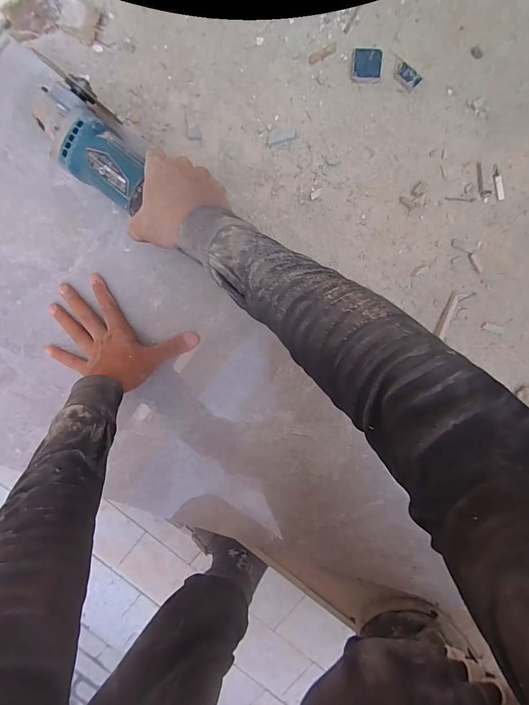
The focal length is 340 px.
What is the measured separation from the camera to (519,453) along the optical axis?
5.85 inches

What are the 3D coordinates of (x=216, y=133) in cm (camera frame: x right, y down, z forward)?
(-6.8, -31.3, 48.2)

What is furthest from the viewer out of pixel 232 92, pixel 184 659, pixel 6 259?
pixel 232 92

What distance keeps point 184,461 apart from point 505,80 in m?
0.66

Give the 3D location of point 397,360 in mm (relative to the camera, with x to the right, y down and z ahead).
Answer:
(75, 5, 189)

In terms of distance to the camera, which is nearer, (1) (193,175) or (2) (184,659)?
(1) (193,175)

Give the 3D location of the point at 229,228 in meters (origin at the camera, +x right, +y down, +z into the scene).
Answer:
(-0.027, -0.098, 0.266)

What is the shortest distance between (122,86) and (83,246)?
0.845 ft

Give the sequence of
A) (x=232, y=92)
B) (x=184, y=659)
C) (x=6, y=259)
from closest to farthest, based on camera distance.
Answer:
(x=184, y=659) → (x=6, y=259) → (x=232, y=92)

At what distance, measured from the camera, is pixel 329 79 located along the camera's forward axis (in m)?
0.47

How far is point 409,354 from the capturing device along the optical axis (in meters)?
0.19

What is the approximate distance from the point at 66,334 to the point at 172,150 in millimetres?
301

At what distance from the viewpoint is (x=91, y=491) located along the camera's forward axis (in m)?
0.28

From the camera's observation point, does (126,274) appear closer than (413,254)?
Yes

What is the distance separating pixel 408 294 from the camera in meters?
0.49

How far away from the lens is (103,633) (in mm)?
843

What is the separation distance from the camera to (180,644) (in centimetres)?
36.1

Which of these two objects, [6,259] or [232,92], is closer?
[6,259]

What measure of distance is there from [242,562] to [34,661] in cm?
36.8

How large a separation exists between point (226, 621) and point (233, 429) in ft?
0.77

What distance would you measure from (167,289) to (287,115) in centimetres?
30.4

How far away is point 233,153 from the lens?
1.590 ft

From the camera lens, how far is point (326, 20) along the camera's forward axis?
0.46m
